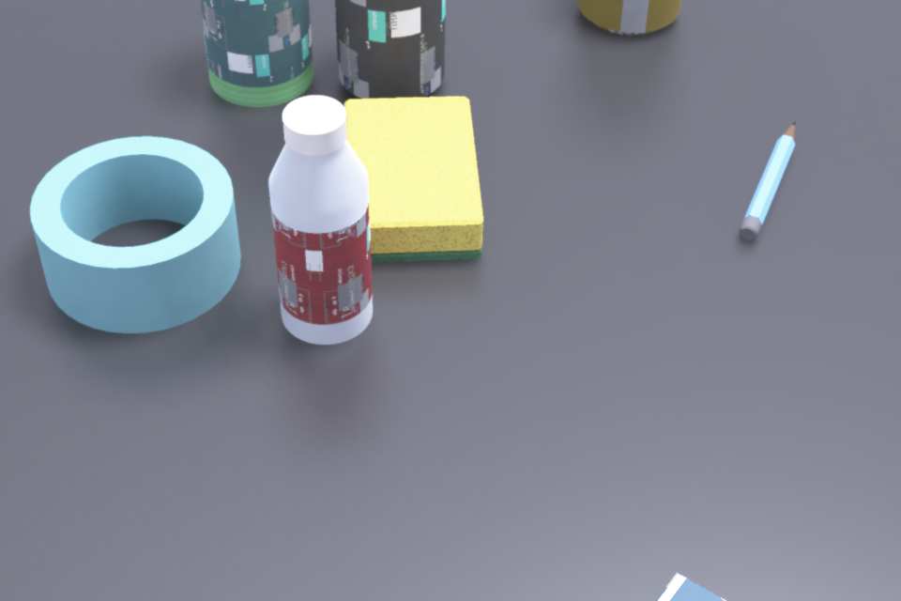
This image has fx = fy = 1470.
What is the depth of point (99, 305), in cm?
77.0
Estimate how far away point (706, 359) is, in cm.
77.5
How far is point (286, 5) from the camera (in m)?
0.881
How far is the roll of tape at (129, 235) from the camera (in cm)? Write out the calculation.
Physical size ~ 10.3 cm
Edges: (39, 249), (236, 220)
Size in pixels = sqrt((236 - 39)**2 + (249 - 220)**2) = 199 px
Distance from the camera = focal length * physical size / size in pixels = 1470 * 10.3 / 199 = 76.1 cm
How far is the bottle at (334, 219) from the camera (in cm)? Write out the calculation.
Physical size ~ 4.8 cm
Edges: (272, 222), (369, 218)
Size in pixels = sqrt((369 - 272)**2 + (222 - 218)**2) = 97 px
Distance from the camera = focal length * physical size / size in pixels = 1470 * 4.8 / 97 = 72.7 cm
